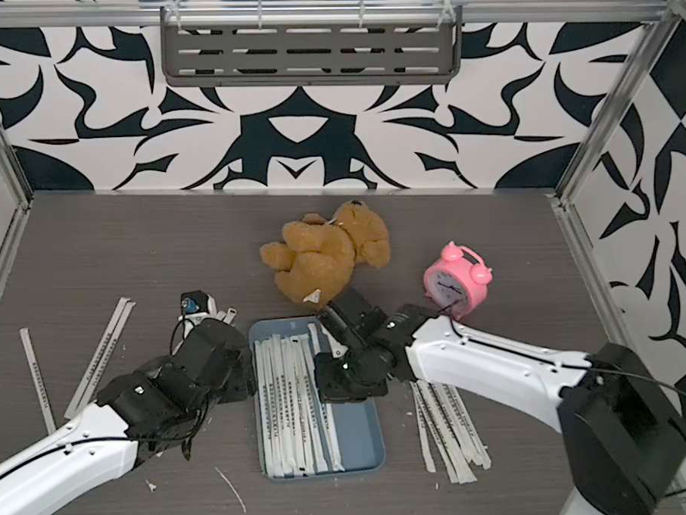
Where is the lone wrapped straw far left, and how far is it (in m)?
(26, 340), 1.002 m
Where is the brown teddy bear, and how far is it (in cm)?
(315, 257), 97.6 cm
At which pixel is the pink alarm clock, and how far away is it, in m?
(456, 285), 0.993 m
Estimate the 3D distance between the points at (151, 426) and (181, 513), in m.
0.357
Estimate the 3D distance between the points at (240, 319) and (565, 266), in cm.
64.8
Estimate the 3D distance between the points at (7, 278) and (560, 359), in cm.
96.7
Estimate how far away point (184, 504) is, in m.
0.844
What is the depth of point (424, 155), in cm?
121.0
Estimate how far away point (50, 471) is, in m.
0.488
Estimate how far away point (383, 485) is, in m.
0.849
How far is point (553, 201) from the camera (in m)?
1.262
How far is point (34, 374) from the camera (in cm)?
95.9
